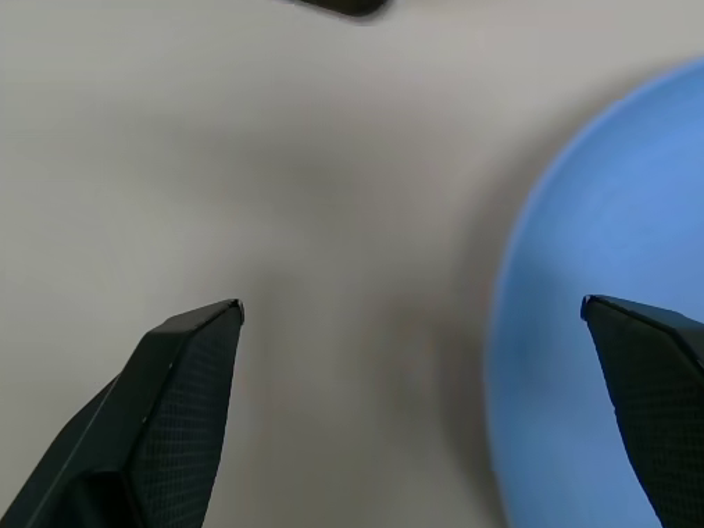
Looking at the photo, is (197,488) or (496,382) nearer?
(197,488)

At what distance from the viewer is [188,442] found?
2.94 inches

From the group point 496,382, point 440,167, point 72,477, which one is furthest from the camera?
point 440,167

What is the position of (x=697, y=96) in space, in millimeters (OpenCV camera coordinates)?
(96, -46, 151)

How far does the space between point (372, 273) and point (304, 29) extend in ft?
0.311

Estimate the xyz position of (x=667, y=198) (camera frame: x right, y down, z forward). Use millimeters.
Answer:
(86, -18, 149)

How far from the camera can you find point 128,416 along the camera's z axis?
0.065 m

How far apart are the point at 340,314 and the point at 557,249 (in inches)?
2.33

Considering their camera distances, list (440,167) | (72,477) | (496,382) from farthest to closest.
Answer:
(440,167)
(496,382)
(72,477)

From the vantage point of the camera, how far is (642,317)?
85 mm

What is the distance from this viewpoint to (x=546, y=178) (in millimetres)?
141

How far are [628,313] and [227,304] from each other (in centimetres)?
6.8

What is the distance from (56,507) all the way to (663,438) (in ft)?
0.257

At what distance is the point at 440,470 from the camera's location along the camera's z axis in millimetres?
130

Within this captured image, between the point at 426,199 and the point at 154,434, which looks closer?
the point at 154,434

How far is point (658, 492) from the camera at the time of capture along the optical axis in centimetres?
7.8

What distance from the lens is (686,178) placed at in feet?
0.496

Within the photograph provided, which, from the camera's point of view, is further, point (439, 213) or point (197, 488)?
point (439, 213)

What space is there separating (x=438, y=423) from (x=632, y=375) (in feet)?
0.191

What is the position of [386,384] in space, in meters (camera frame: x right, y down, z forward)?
(0.009, 0.031, 0.141)

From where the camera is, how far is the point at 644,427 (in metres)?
0.083

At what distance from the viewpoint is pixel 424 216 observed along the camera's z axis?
0.159 metres
